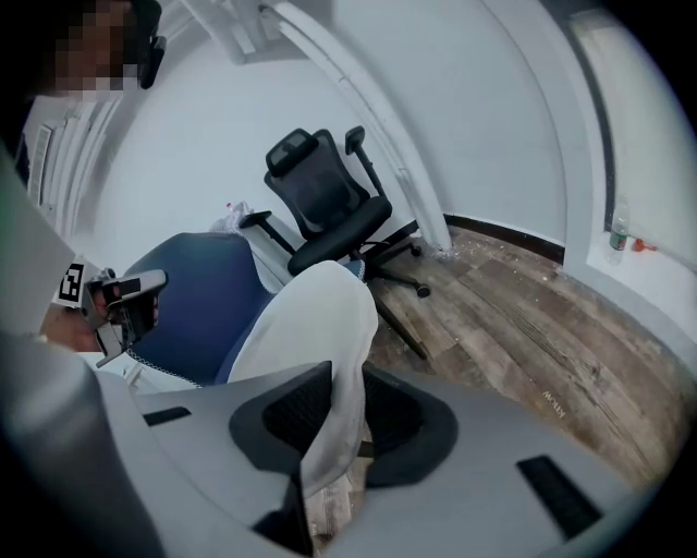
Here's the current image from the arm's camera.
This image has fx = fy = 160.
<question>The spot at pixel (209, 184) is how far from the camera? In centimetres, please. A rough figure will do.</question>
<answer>approximately 88 centimetres</answer>
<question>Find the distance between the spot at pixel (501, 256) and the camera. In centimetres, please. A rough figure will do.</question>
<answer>approximately 59 centimetres</answer>
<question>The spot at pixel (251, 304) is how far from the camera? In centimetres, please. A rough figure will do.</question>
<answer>approximately 48 centimetres</answer>
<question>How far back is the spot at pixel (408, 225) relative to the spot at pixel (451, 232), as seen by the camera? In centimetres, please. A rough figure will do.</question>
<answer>approximately 28 centimetres</answer>
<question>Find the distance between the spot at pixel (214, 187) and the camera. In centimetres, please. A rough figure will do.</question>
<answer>approximately 90 centimetres</answer>
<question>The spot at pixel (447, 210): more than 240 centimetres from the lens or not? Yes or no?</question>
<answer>no</answer>
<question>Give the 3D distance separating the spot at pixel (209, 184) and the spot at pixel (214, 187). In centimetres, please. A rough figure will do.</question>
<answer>approximately 5 centimetres</answer>
